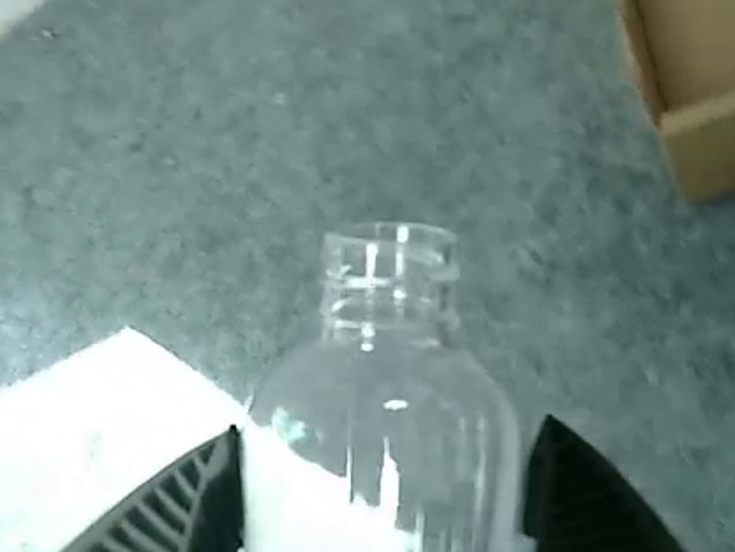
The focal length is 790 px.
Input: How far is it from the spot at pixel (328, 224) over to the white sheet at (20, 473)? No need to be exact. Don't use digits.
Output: twenty centimetres
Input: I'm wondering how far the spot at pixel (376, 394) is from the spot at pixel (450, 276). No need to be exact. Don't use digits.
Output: nineteen centimetres
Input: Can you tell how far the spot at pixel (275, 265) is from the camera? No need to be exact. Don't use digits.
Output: thirty-four centimetres
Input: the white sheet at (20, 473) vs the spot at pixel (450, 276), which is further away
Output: the white sheet at (20, 473)
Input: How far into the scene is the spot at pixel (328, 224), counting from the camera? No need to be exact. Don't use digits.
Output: thirty-four centimetres
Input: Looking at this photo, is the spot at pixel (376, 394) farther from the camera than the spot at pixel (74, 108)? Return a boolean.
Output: false
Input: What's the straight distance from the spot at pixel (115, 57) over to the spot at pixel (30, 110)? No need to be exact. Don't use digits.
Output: six centimetres
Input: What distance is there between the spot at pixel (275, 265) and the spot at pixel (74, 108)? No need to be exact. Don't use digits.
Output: seventeen centimetres
